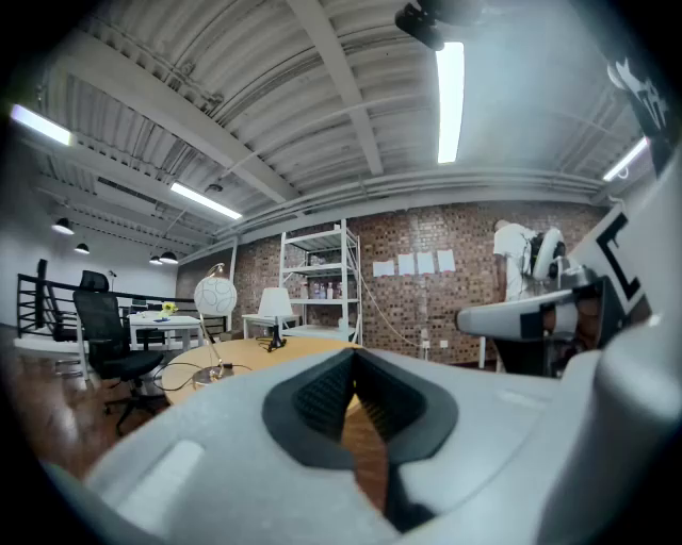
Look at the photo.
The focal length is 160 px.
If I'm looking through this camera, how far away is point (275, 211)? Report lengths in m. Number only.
2.568
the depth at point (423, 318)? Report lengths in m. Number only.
1.840
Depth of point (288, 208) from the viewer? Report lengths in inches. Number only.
96.1
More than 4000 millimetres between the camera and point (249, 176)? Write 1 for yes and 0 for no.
0
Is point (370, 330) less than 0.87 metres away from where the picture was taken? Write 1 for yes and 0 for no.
0
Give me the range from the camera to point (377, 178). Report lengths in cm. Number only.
179.7
